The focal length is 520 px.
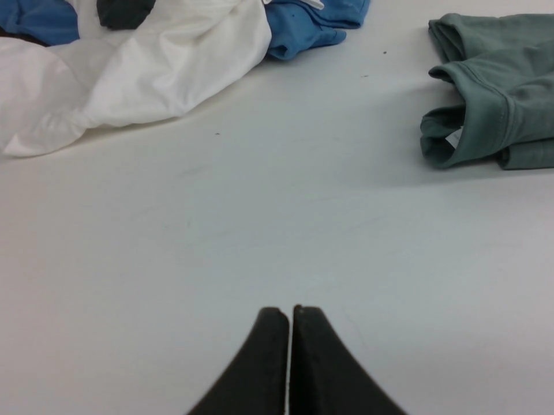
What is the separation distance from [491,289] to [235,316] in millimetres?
132

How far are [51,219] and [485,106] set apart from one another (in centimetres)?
28.9

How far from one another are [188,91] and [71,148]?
0.339ft

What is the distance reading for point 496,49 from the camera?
17.08 inches

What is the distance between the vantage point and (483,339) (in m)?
0.24

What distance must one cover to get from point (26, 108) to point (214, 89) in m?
0.16

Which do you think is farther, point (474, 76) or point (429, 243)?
point (474, 76)

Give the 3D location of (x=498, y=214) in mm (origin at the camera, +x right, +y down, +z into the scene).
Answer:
(130, 4, 306)

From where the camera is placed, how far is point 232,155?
383mm

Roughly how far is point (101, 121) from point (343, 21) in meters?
0.27

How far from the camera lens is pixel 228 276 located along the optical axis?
292 millimetres

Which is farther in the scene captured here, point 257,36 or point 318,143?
point 257,36

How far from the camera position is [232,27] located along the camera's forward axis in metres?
0.46

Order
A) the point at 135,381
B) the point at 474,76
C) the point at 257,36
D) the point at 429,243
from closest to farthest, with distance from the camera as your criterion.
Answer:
1. the point at 135,381
2. the point at 429,243
3. the point at 474,76
4. the point at 257,36

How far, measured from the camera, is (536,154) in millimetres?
326

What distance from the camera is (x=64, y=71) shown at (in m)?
0.48

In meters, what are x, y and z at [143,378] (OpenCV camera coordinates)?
(-0.064, 0.082, 0.249)

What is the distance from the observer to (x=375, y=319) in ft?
0.85

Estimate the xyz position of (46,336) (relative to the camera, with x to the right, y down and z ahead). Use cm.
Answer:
(-12.1, 6.8, 27.5)

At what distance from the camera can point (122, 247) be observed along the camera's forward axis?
32.0cm

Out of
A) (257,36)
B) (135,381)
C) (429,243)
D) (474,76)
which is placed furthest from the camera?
(257,36)

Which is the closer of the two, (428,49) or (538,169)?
(538,169)

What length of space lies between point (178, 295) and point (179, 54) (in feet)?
0.79
